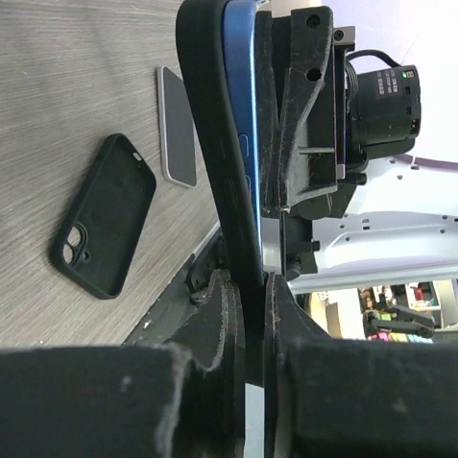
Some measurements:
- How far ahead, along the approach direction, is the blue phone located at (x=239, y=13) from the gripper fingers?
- approx. 0.6 in
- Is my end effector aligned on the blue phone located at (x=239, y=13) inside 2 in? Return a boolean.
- false
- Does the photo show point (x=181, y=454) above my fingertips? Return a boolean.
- false
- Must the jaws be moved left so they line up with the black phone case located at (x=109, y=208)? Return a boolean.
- true
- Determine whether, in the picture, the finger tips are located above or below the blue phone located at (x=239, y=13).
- below
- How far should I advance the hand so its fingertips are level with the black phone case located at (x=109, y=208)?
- approx. 6.1 in
